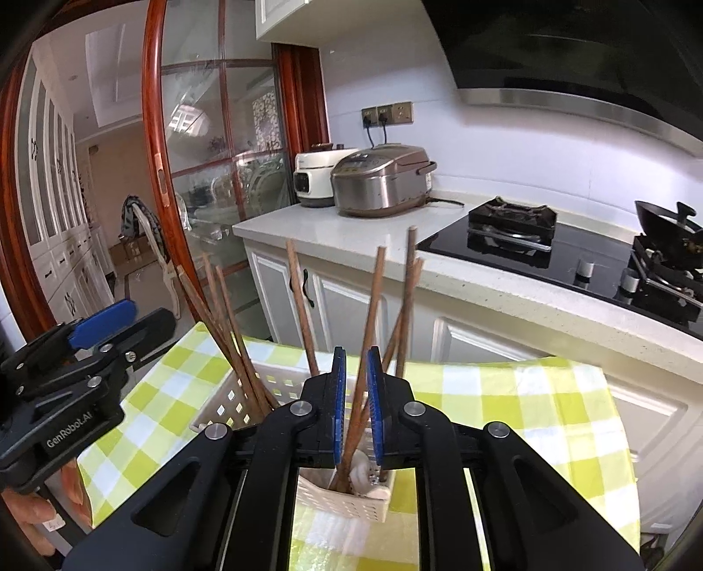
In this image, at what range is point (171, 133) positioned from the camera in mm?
771

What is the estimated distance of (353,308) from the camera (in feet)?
2.299

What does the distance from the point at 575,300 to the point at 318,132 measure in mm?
1288

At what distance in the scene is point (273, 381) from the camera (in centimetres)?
22.1

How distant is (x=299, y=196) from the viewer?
1.037 meters

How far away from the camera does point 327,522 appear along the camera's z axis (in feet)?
0.653

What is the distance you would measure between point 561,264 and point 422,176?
1.710 ft

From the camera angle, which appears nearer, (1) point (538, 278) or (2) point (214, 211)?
(1) point (538, 278)

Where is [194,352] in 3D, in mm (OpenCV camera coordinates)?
(-313, 121, 459)

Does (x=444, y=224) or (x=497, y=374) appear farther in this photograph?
(x=444, y=224)

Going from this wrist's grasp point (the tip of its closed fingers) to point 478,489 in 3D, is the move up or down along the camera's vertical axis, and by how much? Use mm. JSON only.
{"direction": "down", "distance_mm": 22}

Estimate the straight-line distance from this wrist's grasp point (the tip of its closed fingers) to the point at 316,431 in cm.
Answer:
5.8

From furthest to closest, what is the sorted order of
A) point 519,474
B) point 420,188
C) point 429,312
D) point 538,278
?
point 420,188 → point 429,312 → point 538,278 → point 519,474

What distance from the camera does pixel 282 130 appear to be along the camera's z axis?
3.855 feet

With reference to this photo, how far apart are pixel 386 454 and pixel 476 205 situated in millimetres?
948

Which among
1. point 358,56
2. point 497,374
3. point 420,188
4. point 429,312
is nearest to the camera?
point 497,374

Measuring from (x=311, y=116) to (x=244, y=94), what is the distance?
36.2cm

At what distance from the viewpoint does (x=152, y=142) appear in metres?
0.705

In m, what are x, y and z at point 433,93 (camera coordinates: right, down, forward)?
(0.296, -0.735, 0.783)

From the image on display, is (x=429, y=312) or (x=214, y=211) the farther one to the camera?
(x=214, y=211)

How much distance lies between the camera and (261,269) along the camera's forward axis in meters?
1.016

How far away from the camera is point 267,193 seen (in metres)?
1.251

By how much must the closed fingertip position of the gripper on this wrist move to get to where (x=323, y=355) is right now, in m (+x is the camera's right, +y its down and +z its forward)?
(-0.050, 0.069, 0.302)

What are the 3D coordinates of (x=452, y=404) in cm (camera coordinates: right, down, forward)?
(13.0, 15.0, 31.8)

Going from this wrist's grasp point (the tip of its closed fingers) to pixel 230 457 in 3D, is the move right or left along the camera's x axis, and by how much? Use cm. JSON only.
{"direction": "left", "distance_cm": 3.6}

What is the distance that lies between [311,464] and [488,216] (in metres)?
0.620

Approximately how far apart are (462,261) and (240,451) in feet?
1.568
